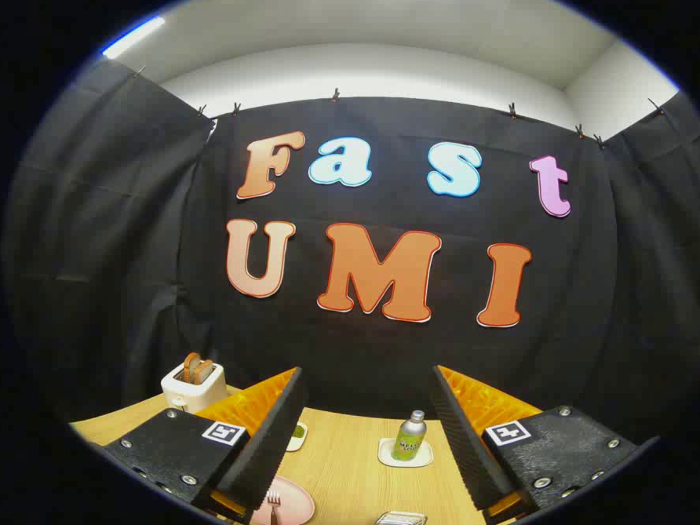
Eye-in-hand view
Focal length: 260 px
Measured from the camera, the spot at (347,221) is 0.801 meters away.
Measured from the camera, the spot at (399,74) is 0.836 meters away.
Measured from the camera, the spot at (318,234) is 0.820 meters away.
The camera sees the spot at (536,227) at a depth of 0.654 meters.
